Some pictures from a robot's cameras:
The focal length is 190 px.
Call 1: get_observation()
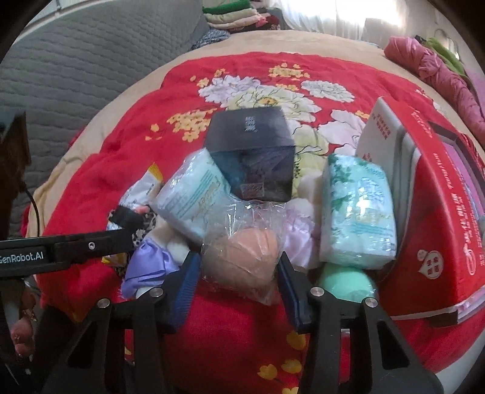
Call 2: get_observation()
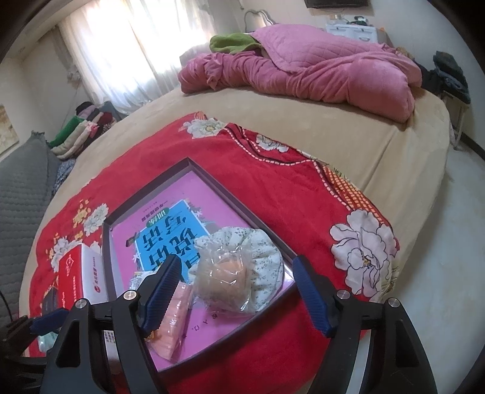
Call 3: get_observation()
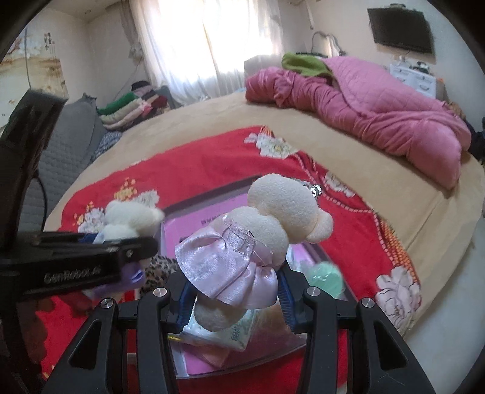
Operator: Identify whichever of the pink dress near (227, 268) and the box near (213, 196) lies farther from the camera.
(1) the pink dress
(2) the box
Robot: 2
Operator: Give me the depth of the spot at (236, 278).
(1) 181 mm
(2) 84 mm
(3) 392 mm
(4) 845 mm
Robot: 2
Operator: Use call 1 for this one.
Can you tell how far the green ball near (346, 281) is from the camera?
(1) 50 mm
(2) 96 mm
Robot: 2
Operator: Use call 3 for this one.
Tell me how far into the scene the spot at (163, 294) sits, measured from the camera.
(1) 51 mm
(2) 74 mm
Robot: 2
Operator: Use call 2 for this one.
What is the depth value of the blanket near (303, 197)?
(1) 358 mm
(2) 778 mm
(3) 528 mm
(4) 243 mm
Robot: 4
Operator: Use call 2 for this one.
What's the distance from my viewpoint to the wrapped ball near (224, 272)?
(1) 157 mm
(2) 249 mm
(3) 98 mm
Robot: 1
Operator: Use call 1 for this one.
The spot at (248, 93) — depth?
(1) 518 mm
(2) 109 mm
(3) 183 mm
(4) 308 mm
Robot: 4
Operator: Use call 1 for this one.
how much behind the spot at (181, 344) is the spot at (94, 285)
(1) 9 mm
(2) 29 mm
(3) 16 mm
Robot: 2
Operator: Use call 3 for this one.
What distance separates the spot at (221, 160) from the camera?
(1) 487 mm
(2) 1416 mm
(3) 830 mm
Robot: 1
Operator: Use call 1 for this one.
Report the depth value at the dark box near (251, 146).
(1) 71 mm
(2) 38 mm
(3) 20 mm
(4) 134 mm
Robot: 4
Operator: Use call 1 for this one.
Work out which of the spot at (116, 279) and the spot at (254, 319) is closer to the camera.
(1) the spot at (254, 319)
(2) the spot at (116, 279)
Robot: 1
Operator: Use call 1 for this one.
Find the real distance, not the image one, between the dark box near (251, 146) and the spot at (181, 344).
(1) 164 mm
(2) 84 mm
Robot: 1
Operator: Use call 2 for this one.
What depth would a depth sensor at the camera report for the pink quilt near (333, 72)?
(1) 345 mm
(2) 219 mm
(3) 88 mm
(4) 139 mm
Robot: 1
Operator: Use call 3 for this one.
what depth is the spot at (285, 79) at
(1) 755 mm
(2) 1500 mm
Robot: 1
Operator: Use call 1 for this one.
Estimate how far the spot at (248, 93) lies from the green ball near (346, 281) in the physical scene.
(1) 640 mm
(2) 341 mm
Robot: 2
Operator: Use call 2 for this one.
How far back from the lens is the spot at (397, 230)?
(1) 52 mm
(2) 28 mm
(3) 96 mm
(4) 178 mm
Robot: 4
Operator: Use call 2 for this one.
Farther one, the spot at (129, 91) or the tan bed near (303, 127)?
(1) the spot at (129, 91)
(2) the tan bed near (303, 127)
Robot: 1
